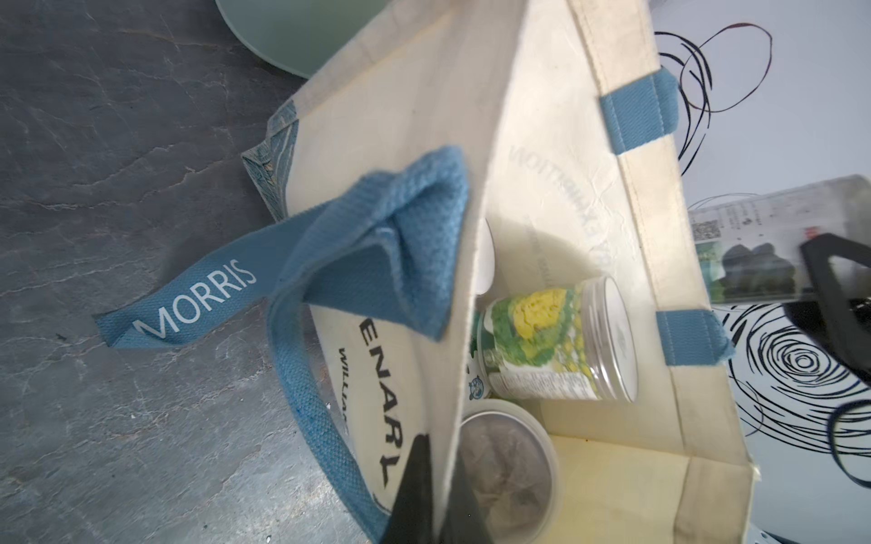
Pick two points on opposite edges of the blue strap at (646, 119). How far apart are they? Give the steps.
Actual size: about 3.6 cm
Opposite edges: (630, 83), (655, 139)
Size in the image = sqrt((655 - 630)^2 + (139 - 83)^2) = 61 px
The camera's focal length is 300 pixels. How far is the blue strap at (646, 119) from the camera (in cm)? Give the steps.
Depth = focal length * actual size / size in the image = 300 * 3.6 / 61 = 17.7 cm
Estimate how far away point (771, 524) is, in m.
0.572
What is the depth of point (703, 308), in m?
0.227
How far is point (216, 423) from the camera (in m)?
0.217
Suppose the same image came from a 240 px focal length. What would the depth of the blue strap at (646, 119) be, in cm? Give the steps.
Depth = focal length * actual size / size in the image = 240 * 3.6 / 61 = 14.2 cm
